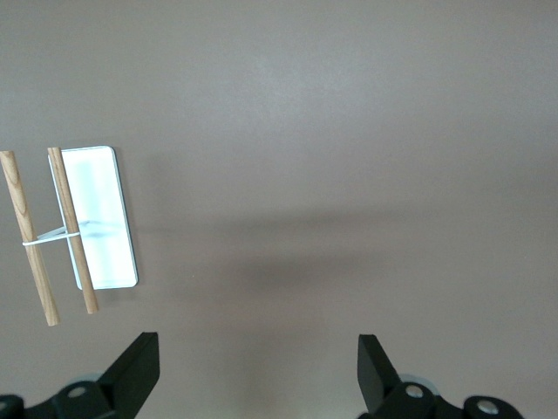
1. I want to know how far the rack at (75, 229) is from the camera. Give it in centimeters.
The rack at (75, 229) is at a depth of 46.6 centimeters.
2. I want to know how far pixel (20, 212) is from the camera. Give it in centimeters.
Pixel (20, 212) is at a depth of 42.8 centimeters.
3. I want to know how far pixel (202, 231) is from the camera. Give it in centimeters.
Pixel (202, 231) is at a depth of 56.3 centimeters.
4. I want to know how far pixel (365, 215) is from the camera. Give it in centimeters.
Pixel (365, 215) is at a depth of 54.7 centimeters.
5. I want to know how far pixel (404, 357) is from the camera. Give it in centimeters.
Pixel (404, 357) is at a depth of 59.9 centimeters.
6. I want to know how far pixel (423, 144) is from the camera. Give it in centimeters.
Pixel (423, 144) is at a depth of 52.0 centimeters.
